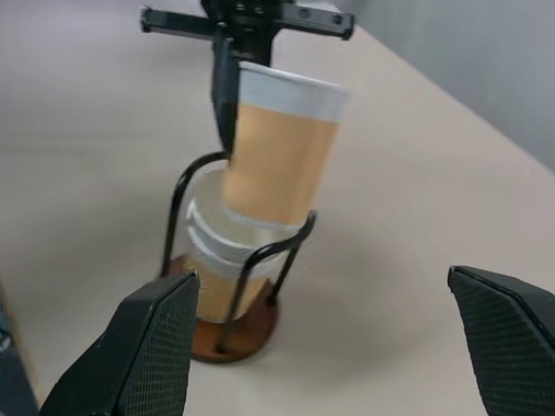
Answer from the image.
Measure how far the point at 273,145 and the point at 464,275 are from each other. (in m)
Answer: About 0.148 m
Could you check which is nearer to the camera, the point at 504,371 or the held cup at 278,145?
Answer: The point at 504,371
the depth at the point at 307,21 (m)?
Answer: About 0.240 m
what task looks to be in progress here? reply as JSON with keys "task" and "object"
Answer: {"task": "moving a cup into or out of a cup holder", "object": "paper cup"}
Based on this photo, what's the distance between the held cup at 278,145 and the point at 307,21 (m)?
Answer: About 0.072 m
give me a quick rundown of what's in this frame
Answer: A black gripper at the top has hold of a paper cup with a tan sleeve, tilted over a black wire holder on a round reddish-brown base. More cups of the same kind are stacked in the holder, which stands on a plain light surface. Two dark, textured gripper fingers show at the lower left and right edges.
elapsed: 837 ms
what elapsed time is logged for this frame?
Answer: 837 ms
